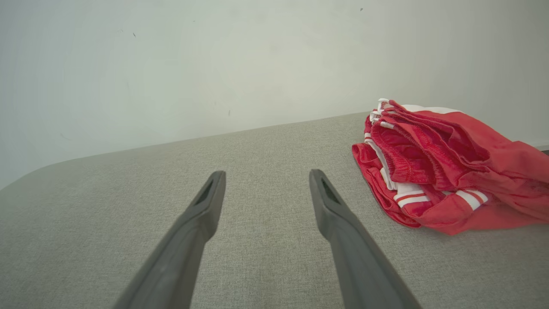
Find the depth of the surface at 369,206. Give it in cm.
23.5 cm
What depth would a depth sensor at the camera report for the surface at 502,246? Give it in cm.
18.0 cm
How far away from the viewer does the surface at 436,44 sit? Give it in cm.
52.4 cm
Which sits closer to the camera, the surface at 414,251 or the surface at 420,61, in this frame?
The surface at 414,251
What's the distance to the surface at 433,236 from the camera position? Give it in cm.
19.8 cm
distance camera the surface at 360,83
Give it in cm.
58.3 cm
